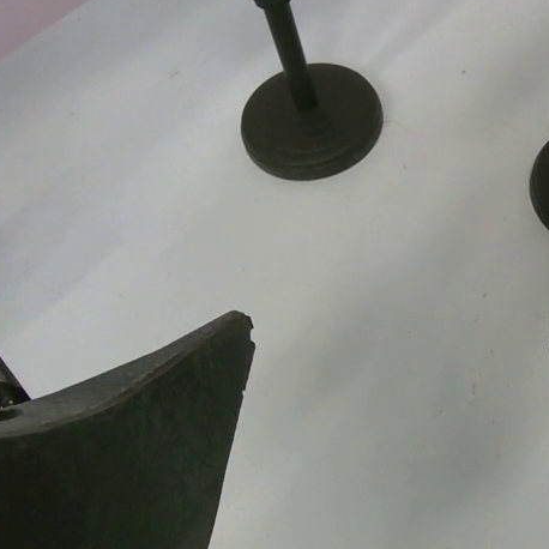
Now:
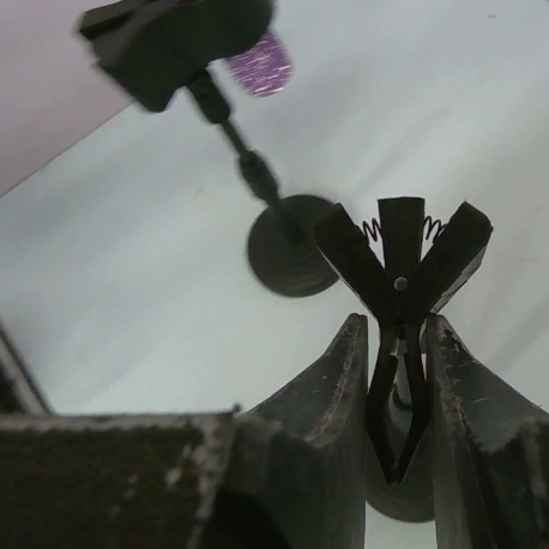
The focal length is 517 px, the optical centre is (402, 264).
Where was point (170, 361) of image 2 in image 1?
[147, 258]
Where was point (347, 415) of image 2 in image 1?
on the gripper
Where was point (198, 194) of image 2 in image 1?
[174, 77]
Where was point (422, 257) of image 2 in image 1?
moved
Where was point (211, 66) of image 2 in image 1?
out of view
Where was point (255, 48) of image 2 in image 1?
out of view
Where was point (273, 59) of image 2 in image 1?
out of view
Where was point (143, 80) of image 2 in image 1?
out of view
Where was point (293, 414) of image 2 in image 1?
on the gripper
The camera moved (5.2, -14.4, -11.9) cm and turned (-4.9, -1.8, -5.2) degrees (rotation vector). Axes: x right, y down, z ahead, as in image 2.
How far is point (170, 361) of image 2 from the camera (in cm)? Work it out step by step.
Same point in image 1: (147, 258)
Lens distortion: small
Without the rotation = (147, 258) rotated by (4.9, 1.8, 5.2) degrees = (169, 192)
Shift in y = 192 - 361 = -169 px
Pixels from centre = 192 - 264 = -72 px
Depth = (focal length * move down - pixels from centre * move ahead) / shift = (517 * (-14.4) - (-72) * (-11.9)) / (-169) = (-7444.8 - 856.8) / (-169) = -8301.6 / (-169) = 49.1 cm
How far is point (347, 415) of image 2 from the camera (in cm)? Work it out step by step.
Same point in image 1: it moves with the camera, so can't triangulate
Depth: about 7.7 cm
